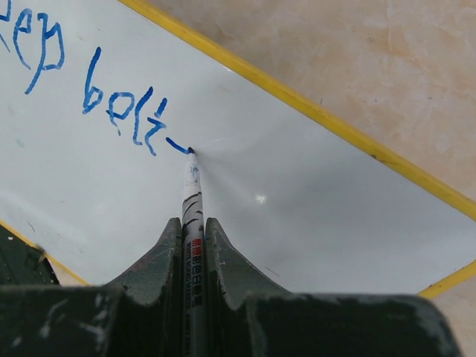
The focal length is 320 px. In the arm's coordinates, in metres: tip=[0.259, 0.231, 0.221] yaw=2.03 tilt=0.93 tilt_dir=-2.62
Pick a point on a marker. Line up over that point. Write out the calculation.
Marker: at (193, 245)
Spot straight below the gripper: (216, 209)
Offset right in the picture ≈ 0.003 m
Offset up in the picture ≈ -0.003 m
Picture right, in the arm's axes = (cos(yaw), sin(yaw)) = (cos(2.03), sin(2.03)) = (-0.443, 0.896)
Picture up, in the arm's axes = (-sin(yaw), cos(yaw)) = (-0.896, -0.443)
Move = offset right · picture right + offset up · picture up = 0.003 · (-0.443, 0.896) + (-0.003) · (-0.896, -0.443) = (0.001, 0.004) m
New position = tip + move = (0.259, 0.231) + (0.001, 0.004) = (0.260, 0.235) m
Distance to move = √(0.001² + 0.004²) = 0.004 m
Lined up to begin with (within 0.02 m)? 0.004 < 0.02, so yes
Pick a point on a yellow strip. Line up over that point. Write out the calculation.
Yellow strip: at (169, 24)
Spot straight below the gripper: (216, 209)
Offset right in the picture ≈ -0.015 m
Offset up in the picture ≈ 0.100 m
Picture right, in the arm's axes = (cos(yaw), sin(yaw)) = (cos(2.03), sin(2.03)) = (-0.443, 0.896)
Picture up, in the arm's axes = (-sin(yaw), cos(yaw)) = (-0.896, -0.443)
Move = offset right · picture right + offset up · picture up = -0.015 · (-0.443, 0.896) + 0.100 · (-0.896, -0.443) = (-0.083, -0.058) m
New position = tip + move = (0.259, 0.231) + (-0.083, -0.058) = (0.176, 0.173) m
Distance to move = √((-0.083)² + (-0.058)²) = 0.101 m
Lined up to begin with (within 0.02 m)? 0.101 ≥ 0.02, so no
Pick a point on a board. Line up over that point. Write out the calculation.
Board: at (97, 88)
Spot straight below the gripper: (216, 209)
Offset right in the picture ≈ -0.067 m
Offset up in the picture ≈ 0.080 m
Picture right, in the arm's axes = (cos(yaw), sin(yaw)) = (cos(2.03), sin(2.03)) = (-0.443, 0.896)
Picture up, in the arm's axes = (-sin(yaw), cos(yaw)) = (-0.896, -0.443)
Move = offset right · picture right + offset up · picture up = -0.067 · (-0.443, 0.896) + 0.080 · (-0.896, -0.443) = (-0.042, -0.095) m
New position = tip + move = (0.259, 0.231) + (-0.042, -0.095) = (0.217, 0.136) m
Distance to move = √((-0.042)² + (-0.095)²) = 0.104 m
Lined up to begin with (within 0.02 m)? 0.104 ≥ 0.02, so no
